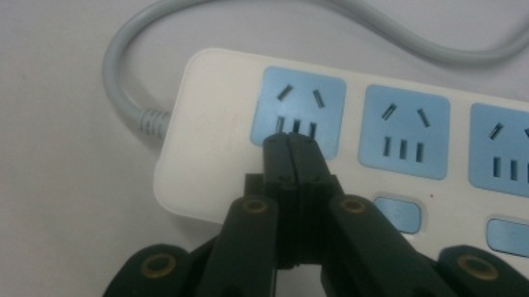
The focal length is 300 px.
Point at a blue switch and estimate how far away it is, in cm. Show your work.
Pixel: (510, 237)
Edges: (509, 254), (515, 222)
Size in pixels = sqrt((515 - 509)^2 + (254 - 222)^2) = 33 px
Actual size ≈ 1.1 cm
Distance from the camera = focal length * actual size / size in pixels = 300 * 1.1 / 33 = 10.0 cm
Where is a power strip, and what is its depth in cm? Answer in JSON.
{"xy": [436, 150], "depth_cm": 11.5}
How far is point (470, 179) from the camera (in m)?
0.112
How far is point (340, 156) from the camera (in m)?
0.115
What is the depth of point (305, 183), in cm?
7.5
